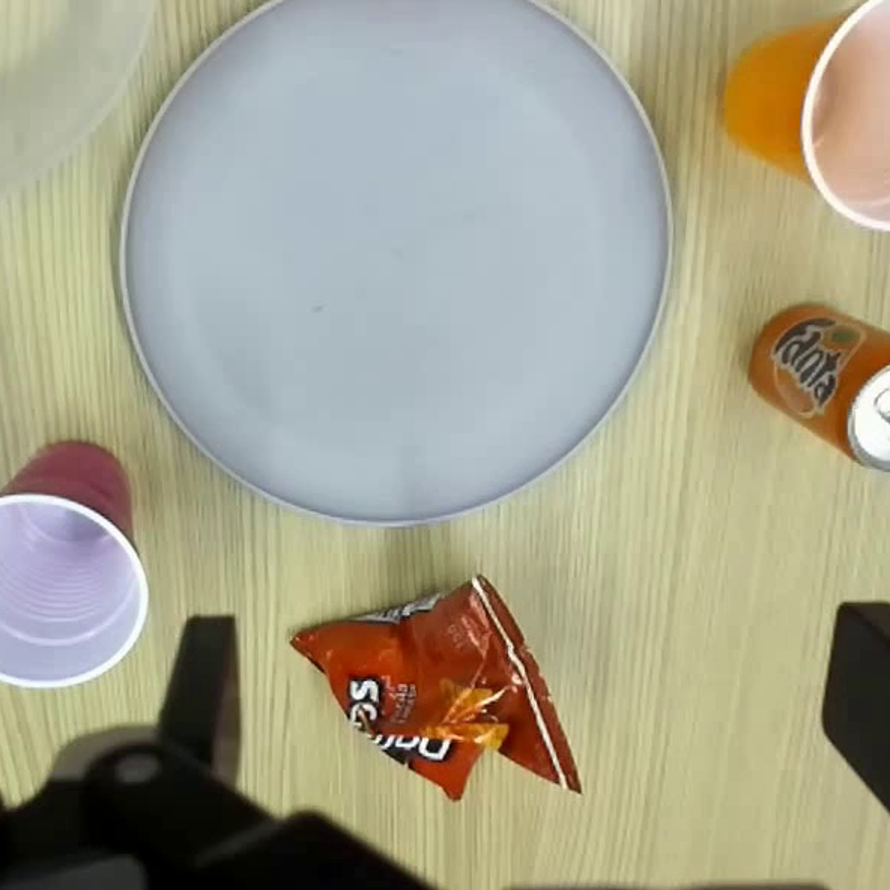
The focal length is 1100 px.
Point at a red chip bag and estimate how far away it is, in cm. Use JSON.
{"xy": [424, 693], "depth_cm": 58.1}
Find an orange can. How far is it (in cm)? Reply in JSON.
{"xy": [860, 390], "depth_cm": 47.6}
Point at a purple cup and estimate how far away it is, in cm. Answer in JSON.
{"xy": [41, 569], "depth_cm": 54.4}
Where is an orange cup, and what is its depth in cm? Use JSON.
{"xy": [860, 112], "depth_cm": 50.3}
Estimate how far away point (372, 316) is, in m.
0.546
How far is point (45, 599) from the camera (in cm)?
52.8
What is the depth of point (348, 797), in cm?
66.3
